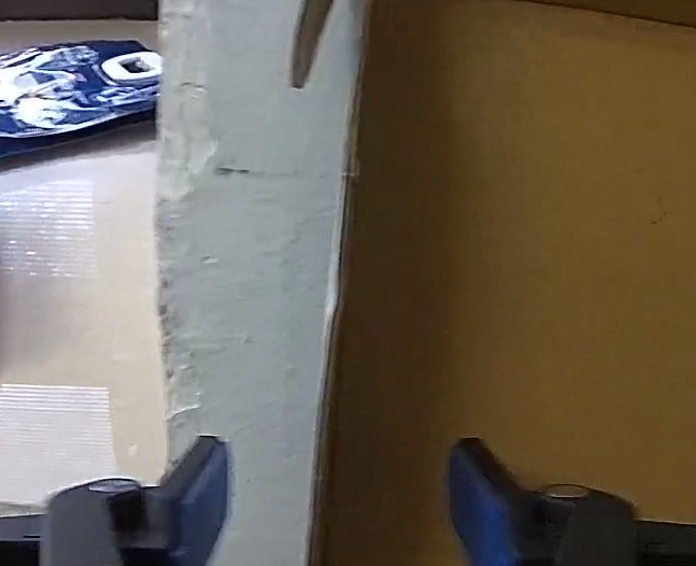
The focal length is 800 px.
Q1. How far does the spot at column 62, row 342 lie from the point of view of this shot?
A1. 0.356 m.

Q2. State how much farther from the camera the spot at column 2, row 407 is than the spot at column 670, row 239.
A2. 0.129 m.

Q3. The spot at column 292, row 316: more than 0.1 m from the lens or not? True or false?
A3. True.

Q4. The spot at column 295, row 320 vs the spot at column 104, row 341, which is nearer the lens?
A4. The spot at column 295, row 320.

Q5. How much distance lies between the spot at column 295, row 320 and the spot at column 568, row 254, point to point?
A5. 0.082 m.

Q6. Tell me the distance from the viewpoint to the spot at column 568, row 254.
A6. 0.181 m.

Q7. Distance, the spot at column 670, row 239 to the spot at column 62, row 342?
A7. 0.274 m.

